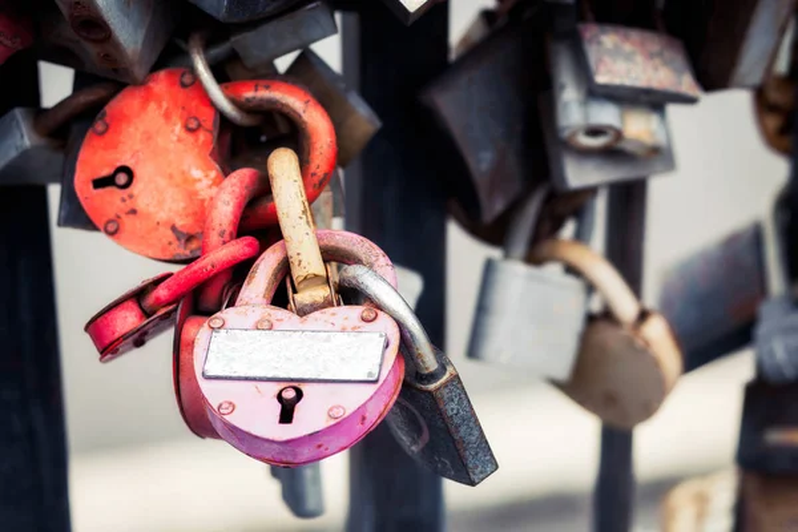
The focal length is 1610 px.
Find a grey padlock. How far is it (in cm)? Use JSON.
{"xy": [428, 394], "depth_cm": 51.3}
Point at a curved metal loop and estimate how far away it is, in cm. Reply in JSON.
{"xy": [200, 273], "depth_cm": 51.4}
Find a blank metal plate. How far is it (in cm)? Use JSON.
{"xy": [294, 355], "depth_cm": 47.8}
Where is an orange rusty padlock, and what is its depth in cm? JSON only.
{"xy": [184, 160], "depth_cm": 57.3}
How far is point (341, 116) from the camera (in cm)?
64.5
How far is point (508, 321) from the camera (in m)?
0.793
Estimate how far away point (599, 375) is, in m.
0.830
